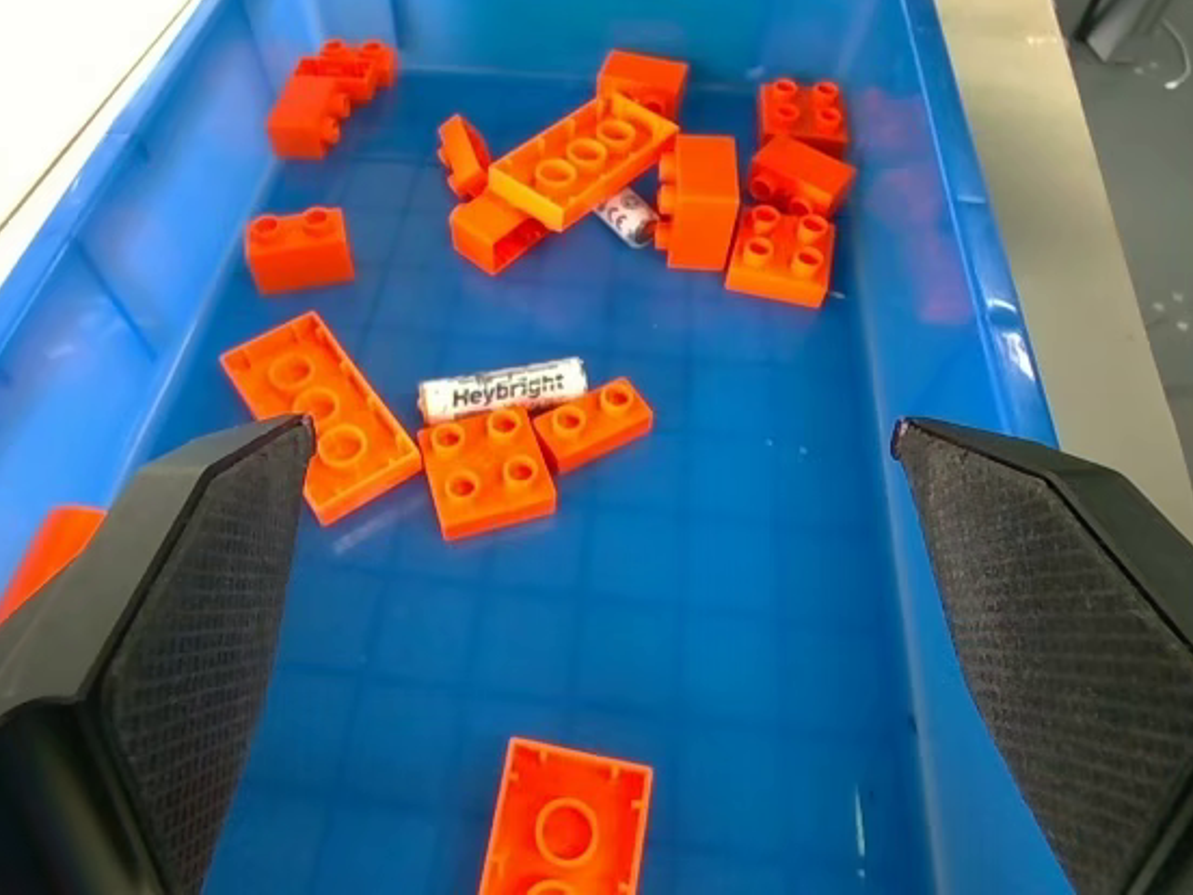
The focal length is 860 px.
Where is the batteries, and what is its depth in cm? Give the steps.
Position in the image: (504, 388)
Opposite edges: (421, 402), (585, 375)
Apparent size = √((585 − 421)² + (402 − 375)²) = 166 px
Physical size ≈ 4.5 cm
Distance from the camera = focal length × physical size / apparent size = 860 × 4.5 / 166 = 23.3 cm
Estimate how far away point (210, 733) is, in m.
0.069
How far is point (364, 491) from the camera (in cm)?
21.8
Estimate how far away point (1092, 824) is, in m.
0.065
